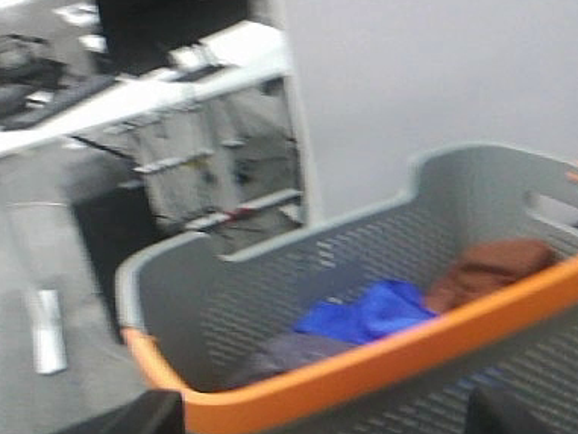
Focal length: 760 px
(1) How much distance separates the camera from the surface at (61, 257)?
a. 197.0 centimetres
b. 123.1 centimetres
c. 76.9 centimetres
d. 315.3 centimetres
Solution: d. 315.3 centimetres
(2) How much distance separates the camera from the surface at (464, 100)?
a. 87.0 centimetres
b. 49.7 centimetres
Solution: a. 87.0 centimetres
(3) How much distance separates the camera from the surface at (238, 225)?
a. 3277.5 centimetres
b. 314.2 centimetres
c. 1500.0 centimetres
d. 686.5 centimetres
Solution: b. 314.2 centimetres
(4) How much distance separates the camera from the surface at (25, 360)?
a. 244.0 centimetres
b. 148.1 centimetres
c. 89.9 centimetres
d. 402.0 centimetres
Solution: a. 244.0 centimetres
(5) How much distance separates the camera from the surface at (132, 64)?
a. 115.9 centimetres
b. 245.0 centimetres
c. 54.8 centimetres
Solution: b. 245.0 centimetres
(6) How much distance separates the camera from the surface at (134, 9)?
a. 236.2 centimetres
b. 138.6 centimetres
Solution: a. 236.2 centimetres
